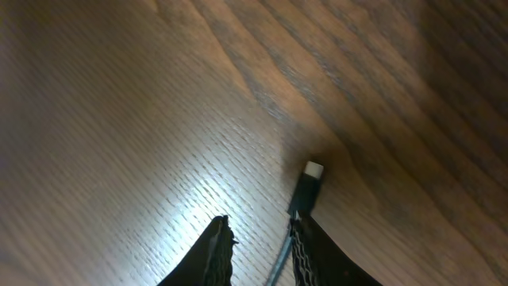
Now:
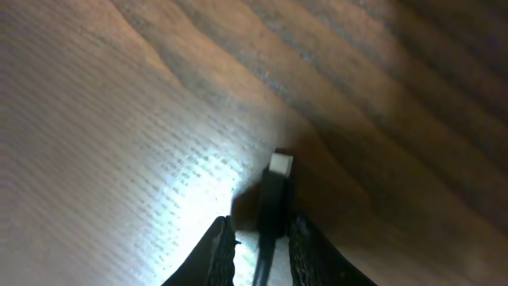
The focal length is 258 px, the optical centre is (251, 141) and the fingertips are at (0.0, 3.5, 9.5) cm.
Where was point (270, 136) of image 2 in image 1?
[309, 147]
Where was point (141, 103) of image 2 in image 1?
[216, 106]
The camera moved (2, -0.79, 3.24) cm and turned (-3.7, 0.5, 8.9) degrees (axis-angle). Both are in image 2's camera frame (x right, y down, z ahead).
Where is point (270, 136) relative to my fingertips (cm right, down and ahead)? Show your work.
Match in image 1: (309, 147)
Lens distortion: small
With the camera's turn undone = (309, 147) rotated by (3.7, -0.5, -8.9) degrees = (306, 122)
Parallax in x = 306 - 270 = 36 px
Pixels from centre = 306 - 251 = 55 px
Depth = (focal length * move right - pixels from centre * move ahead) / parallax = (258 * 2 - 55 * 3.24) / 36 = (516 - 178.2) / 36 = 337.8 / 36 = 9.4 cm
Right of the camera = (x - centre x) * depth / focal length = (270 - 251) * 9.4 / 258 = 0.7 cm
Down from the camera = (y - centre y) * depth / focal length = (136 - 141) * 9.4 / 258 = -0.2 cm
Offset = (right, down, depth) - fingertips = (0.7, -0.2, 9.4) - (0.0, 3.5, 9.5) = (0.7, -3.7, -0.1) cm
Would closing now pinch that exact spot? no
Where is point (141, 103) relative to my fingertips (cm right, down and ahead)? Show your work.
Match in image 1: (216, 106)
Lens distortion: small
With the camera's turn undone = (216, 106) rotated by (3.7, -0.5, -8.9) degrees = (207, 95)
Parallax in x = 207 - 141 = 66 px
Pixels from centre = 207 - 251 = -44 px
Depth = (focal length * move right - pixels from centre * move ahead) / parallax = (258 * 2 - (-44) * 3.24) / 66 = (516 - (-142.56)) / 66 = 658.56 / 66 = 10.0 cm
Right of the camera = (x - centre x) * depth / focal length = (141 - 251) * 10.0 / 258 = -4.3 cm
Down from the camera = (y - centre y) * depth / focal length = (103 - 141) * 10.0 / 258 = -1.5 cm
Offset = (right, down, depth) - fingertips = (-4.3, -1.5, 10.0) - (0.0, 3.5, 9.5) = (-4.3, -5.0, 0.5) cm
Would closing now pinch that exact spot? no
